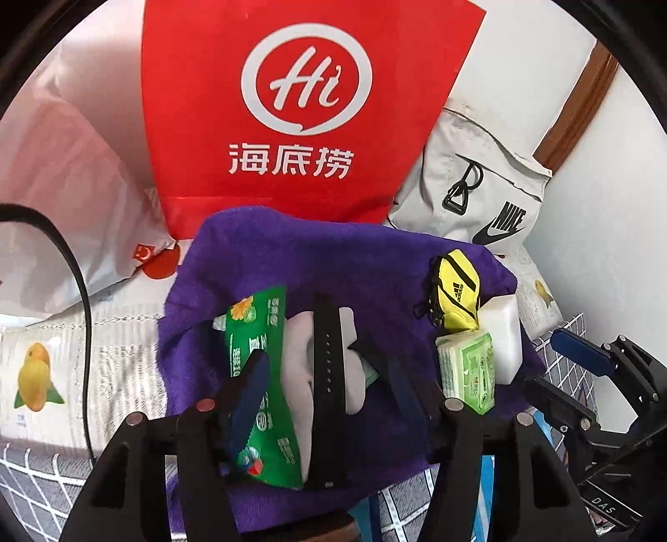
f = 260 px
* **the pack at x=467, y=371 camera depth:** 17cm
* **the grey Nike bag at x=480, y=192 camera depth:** 24cm
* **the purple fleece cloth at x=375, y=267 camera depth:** 25cm
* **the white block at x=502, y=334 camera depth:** 20cm
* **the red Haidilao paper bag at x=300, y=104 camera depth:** 14cm
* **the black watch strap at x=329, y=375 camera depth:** 15cm
